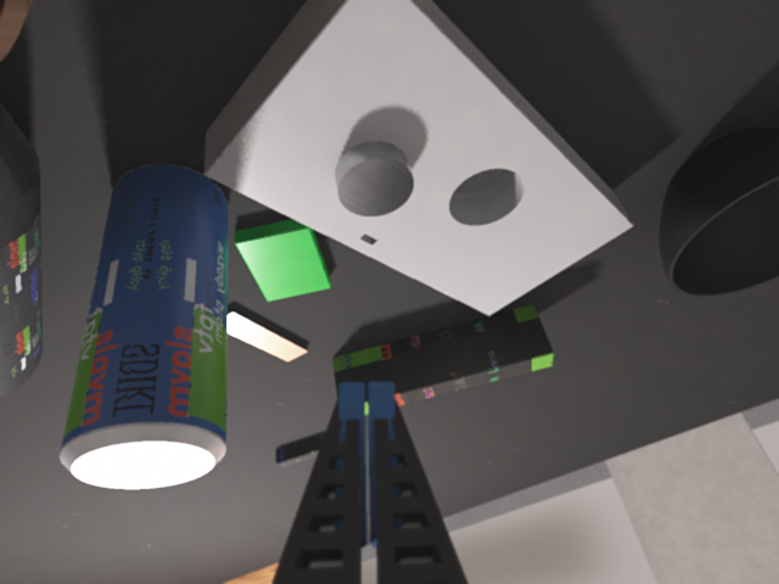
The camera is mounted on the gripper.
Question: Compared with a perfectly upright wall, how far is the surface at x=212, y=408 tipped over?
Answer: 0°.

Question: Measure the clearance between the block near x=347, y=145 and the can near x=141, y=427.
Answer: 19 mm.

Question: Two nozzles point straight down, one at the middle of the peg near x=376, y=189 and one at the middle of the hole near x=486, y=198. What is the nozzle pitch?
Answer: 62 mm.

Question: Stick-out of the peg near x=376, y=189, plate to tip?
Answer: 11 mm.

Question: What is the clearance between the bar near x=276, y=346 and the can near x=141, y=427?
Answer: 69 mm.

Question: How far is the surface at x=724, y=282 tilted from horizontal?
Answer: 81°.

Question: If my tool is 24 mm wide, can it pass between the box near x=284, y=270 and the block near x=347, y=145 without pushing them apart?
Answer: No.

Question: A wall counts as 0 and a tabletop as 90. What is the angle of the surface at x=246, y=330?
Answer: 90°.

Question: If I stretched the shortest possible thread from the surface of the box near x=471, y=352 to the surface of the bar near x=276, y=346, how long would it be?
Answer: 29 mm.

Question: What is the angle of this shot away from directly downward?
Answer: 55°.

